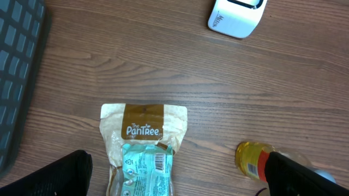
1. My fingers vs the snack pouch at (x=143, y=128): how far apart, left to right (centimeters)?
left: 5
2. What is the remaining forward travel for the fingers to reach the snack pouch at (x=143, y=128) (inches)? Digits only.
7
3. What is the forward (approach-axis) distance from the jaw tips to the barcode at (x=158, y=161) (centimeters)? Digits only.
13
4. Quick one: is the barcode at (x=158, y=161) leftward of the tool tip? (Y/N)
Y
